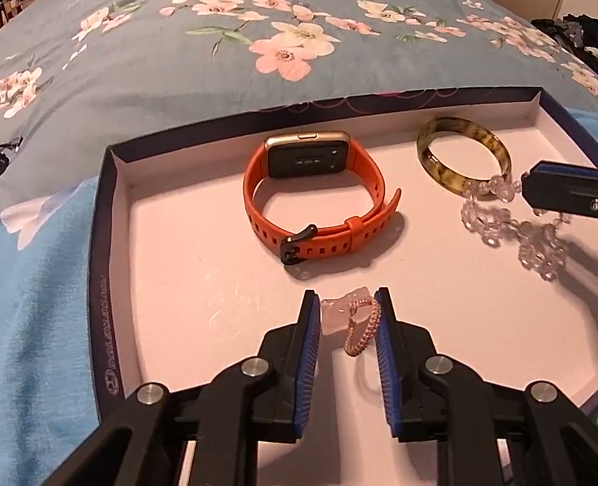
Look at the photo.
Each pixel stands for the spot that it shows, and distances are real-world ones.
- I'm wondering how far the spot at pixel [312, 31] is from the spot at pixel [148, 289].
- 0.415 m.
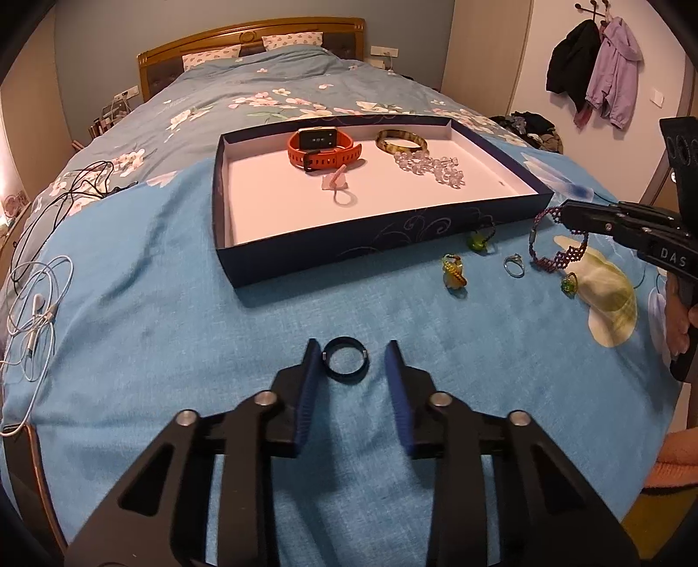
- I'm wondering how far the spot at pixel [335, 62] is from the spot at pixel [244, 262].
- 1.836 m.
